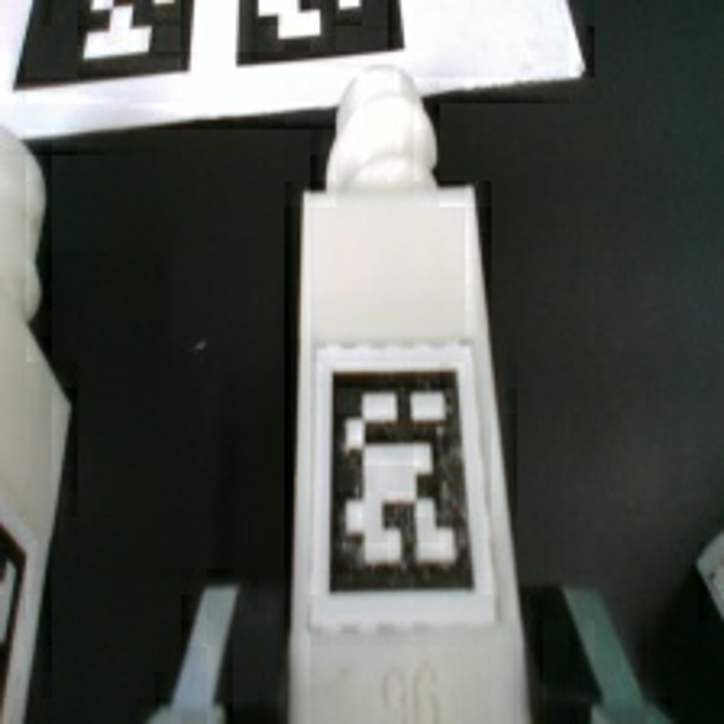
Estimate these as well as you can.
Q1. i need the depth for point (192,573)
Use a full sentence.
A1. In camera coordinates, point (192,573) has a depth of 101 millimetres.

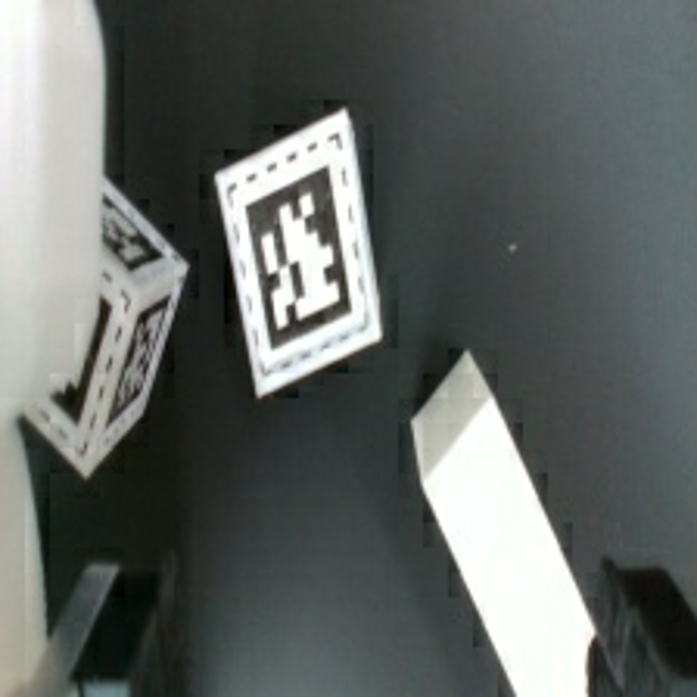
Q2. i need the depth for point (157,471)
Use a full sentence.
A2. In camera coordinates, point (157,471) has a depth of 151 millimetres.

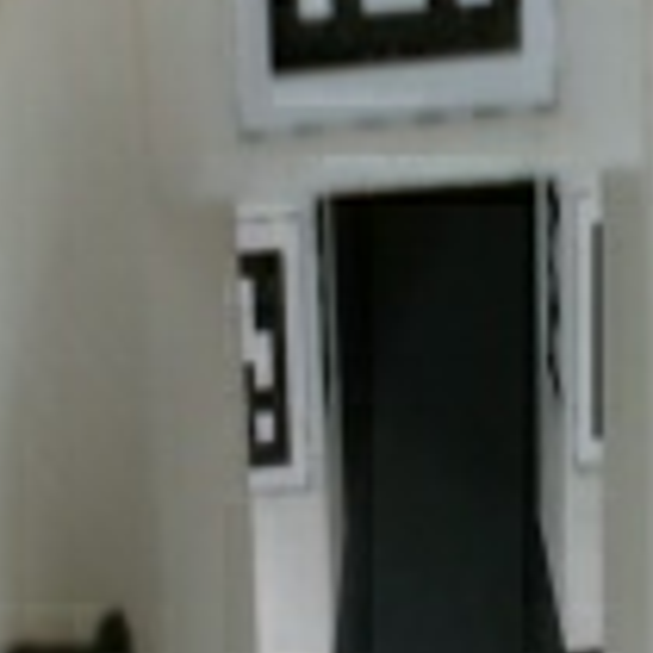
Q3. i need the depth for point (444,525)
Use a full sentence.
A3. In camera coordinates, point (444,525) has a depth of 188 millimetres.

